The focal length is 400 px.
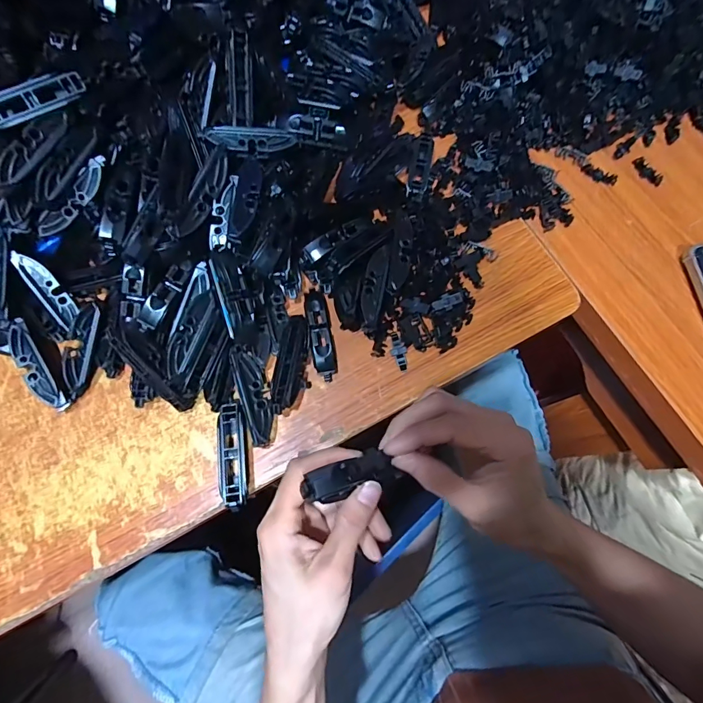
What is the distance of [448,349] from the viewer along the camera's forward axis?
348 mm

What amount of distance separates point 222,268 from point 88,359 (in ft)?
0.443

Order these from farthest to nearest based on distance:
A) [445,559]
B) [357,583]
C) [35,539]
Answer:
[357,583], [445,559], [35,539]

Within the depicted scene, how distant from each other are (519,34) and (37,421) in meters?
0.587

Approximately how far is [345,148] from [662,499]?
57.4 cm

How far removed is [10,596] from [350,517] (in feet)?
0.846

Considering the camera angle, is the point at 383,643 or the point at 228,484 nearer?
the point at 228,484

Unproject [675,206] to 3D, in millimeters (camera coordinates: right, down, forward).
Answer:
(332, -149, 411)

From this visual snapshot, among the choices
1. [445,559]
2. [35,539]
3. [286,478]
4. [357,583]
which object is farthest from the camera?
[357,583]

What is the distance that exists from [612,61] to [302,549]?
1.783 feet

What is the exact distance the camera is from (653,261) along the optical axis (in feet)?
1.275

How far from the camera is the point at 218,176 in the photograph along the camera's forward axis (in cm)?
31.2

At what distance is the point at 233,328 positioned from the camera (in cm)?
31.4

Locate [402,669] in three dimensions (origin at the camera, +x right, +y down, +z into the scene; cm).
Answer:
(4.6, 28.7, 36.2)

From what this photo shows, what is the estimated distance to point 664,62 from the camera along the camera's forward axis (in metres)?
0.422

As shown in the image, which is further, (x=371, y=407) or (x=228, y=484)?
(x=371, y=407)

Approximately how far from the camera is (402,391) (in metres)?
0.339

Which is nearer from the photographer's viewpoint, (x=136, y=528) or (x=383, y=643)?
(x=136, y=528)

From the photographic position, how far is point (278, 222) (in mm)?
322

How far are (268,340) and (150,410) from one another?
11.2 centimetres

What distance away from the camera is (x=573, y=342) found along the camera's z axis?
44.9cm

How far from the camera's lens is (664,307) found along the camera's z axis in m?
0.376

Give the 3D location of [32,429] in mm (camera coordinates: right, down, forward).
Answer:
(-256, 63, 321)
